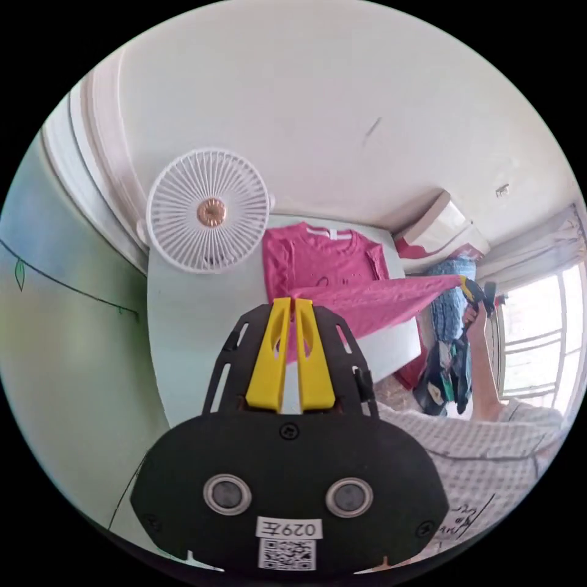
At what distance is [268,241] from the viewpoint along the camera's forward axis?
1.538 feet

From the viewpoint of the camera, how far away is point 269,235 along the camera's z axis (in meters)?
0.474
